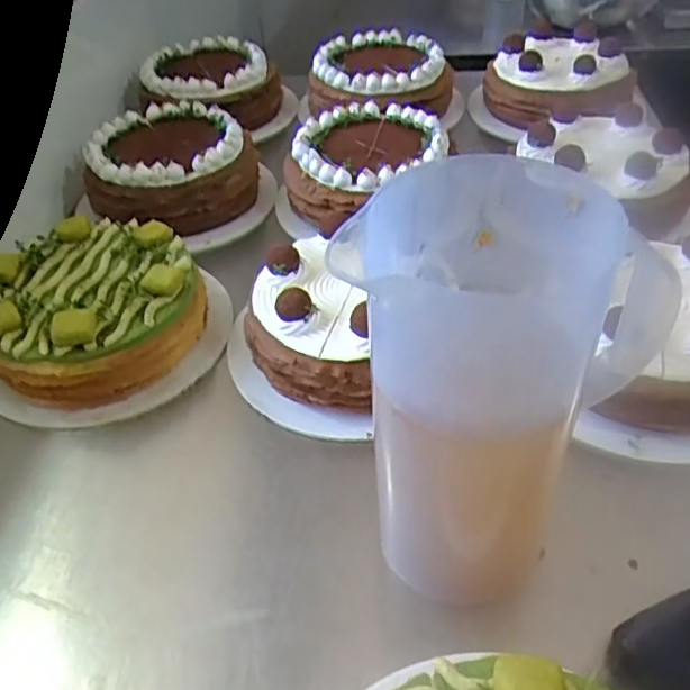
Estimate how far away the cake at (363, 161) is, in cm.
69.1
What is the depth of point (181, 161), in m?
0.667
